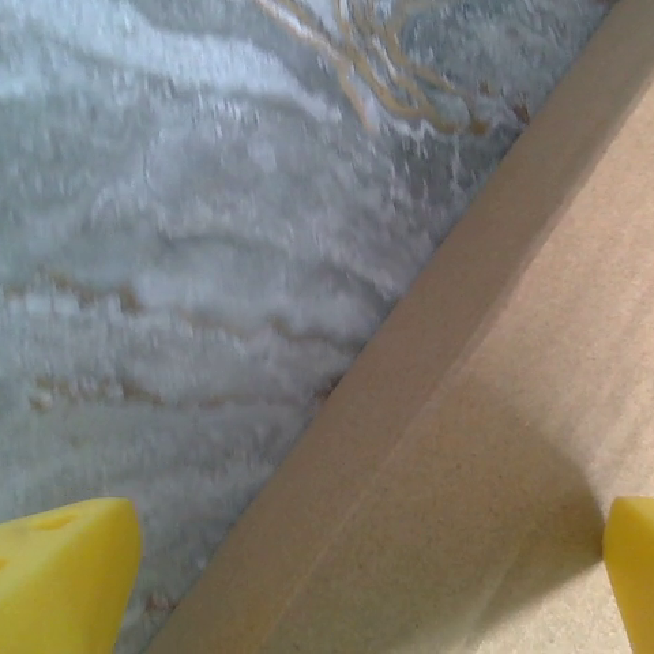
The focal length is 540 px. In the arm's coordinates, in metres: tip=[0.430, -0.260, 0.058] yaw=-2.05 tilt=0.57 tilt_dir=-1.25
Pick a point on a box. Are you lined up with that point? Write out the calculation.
Box: at (587, 350)
Going straight down, the gripper lands at: (369, 529)
Error right in the image ≈ 0.035 m
Error up in the image ≈ 0.031 m
Image right, in the arm's axes = (cos(yaw), sin(yaw)) = (cos(-2.05), sin(-2.05)) = (-0.461, -0.887)
Image up, in the arm's axes = (-sin(yaw), cos(yaw)) = (0.887, -0.461)
Move = error right × image right + error up × image up = 0.035 × (-0.461, -0.887) + 0.031 × (0.887, -0.461) = (0.011, -0.045) m
New position = tip + move = (0.430, -0.260) + (0.011, -0.045) = (0.441, -0.305) m
Length of the move = √(0.011² + (-0.045)²) = 0.046 m
Lined up (within 0.02 m)? 0.046 ≥ 0.02, so no
